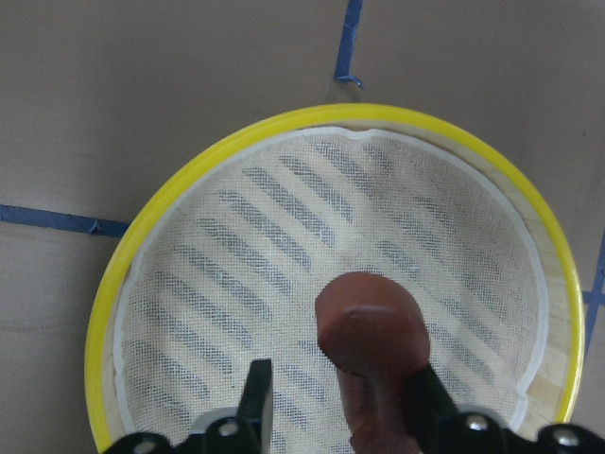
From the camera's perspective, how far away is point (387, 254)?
22.1 cm

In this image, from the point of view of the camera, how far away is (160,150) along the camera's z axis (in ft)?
0.900

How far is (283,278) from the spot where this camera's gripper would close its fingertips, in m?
0.064

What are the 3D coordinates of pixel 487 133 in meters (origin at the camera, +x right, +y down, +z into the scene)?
(0.133, -0.069, 0.319)

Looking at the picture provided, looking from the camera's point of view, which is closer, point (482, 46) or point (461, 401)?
point (461, 401)

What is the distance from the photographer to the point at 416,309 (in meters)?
0.145

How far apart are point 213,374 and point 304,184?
9.9cm

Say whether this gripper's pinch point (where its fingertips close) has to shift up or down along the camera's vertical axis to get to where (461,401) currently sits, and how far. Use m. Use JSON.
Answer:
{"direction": "down", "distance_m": 0.036}

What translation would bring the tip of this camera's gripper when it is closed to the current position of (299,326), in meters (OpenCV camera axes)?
(-0.015, -0.009, 0.054)

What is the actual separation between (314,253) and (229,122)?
118 millimetres

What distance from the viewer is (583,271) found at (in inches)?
13.72

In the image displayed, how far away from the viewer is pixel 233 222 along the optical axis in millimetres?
202

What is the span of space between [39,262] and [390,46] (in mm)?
265

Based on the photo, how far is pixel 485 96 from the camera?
1.036 ft

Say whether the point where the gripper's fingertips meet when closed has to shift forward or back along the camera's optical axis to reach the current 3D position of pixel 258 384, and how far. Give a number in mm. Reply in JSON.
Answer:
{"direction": "back", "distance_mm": 23}

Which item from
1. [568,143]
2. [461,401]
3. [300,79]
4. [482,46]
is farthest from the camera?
[568,143]

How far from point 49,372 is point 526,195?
0.955ft

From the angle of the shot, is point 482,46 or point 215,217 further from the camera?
point 482,46

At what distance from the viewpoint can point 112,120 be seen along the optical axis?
26.7 centimetres

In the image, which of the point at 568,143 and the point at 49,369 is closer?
the point at 49,369

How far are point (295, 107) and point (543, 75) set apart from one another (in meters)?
0.189

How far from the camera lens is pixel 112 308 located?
176 mm

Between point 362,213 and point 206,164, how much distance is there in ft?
0.266

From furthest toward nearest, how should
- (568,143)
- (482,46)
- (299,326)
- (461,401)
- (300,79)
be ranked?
(568,143)
(482,46)
(300,79)
(461,401)
(299,326)

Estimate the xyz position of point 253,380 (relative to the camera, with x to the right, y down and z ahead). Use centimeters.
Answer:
(-1.6, 4.8, 13.9)

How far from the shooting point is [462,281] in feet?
0.756

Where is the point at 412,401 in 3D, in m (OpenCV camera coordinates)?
(0.036, 0.057, 0.145)
